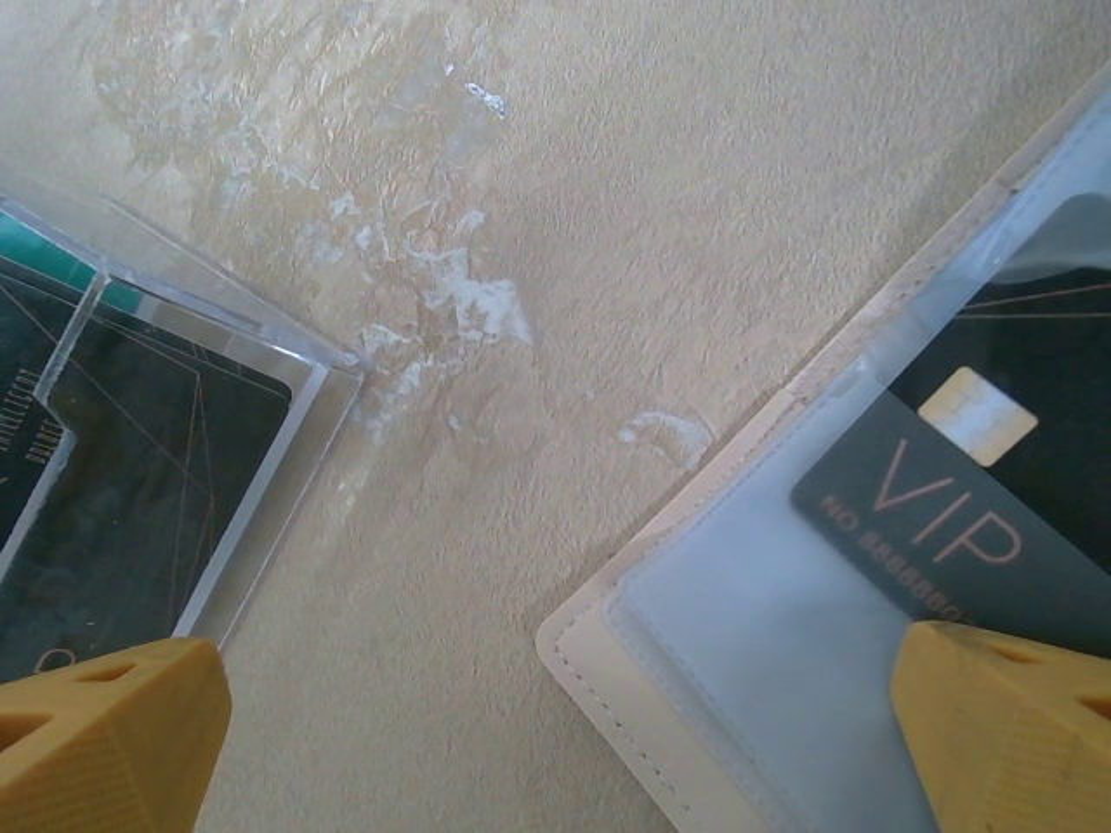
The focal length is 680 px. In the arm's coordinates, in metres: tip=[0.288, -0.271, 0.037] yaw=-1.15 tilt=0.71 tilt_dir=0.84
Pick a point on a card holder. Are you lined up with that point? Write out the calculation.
Card holder: at (731, 642)
Where the gripper would land, going straight down: (595, 638)
Error right in the picture ~ 0.022 m
Error up in the picture ~ 0.001 m
Picture right, in the arm's axes = (cos(yaw), sin(yaw)) = (cos(-1.15), sin(-1.15)) = (0.408, -0.913)
Picture up, in the arm's axes = (-sin(yaw), cos(yaw)) = (0.913, 0.408)
Move = error right * picture right + error up * picture up = 0.022 * (0.408, -0.913) + 0.001 * (0.913, 0.408) = (0.010, -0.020) m
Goal = tip + move = (0.288, -0.271) + (0.010, -0.020) = (0.298, -0.291) m
Length of the move = sqrt(0.010**2 + (-0.020)**2) = 0.022 m
Lined up (within 0.02 m)? 0.022 >= 0.02, so no
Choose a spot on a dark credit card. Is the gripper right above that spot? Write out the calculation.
Dark credit card: at (972, 504)
Where the gripper would land, going straight down: (595, 638)
Error right in the picture ~ 0.056 m
Error up in the picture ~ 0.022 m
Picture right, in the arm's axes = (cos(yaw), sin(yaw)) = (cos(-1.15), sin(-1.15)) = (0.408, -0.913)
Picture up, in the arm's axes = (-sin(yaw), cos(yaw)) = (0.913, 0.408)
Move = error right * picture right + error up * picture up = 0.056 * (0.408, -0.913) + 0.022 * (0.913, 0.408) = (0.043, -0.042) m
Goal = tip + move = (0.288, -0.271) + (0.043, -0.042) = (0.331, -0.313) m
Length of the move = sqrt(0.043**2 + (-0.042)**2) = 0.060 m
Lined up (within 0.02 m)? 0.060 >= 0.02, so no
